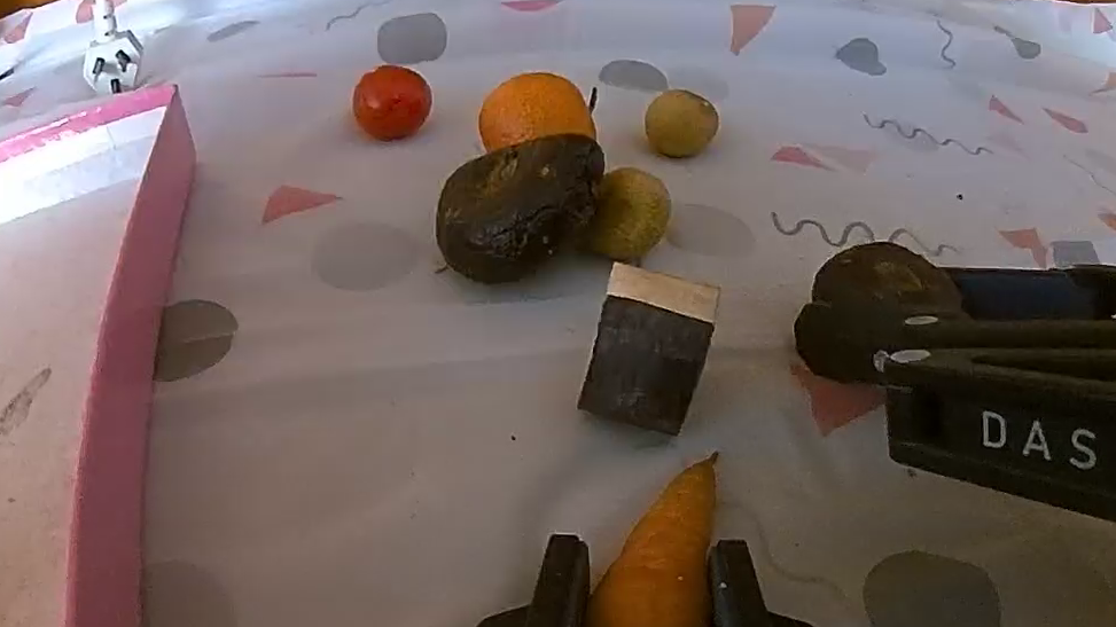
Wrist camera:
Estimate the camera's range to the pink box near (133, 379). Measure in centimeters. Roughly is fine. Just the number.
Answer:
12
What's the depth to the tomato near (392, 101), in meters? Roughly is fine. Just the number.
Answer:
0.22
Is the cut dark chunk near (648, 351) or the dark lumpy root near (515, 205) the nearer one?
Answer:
cut dark chunk
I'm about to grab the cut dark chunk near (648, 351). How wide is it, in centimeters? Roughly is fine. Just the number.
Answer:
2
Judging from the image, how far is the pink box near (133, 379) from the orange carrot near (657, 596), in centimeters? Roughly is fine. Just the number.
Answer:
12
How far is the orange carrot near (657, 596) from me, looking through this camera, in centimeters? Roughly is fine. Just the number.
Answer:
11
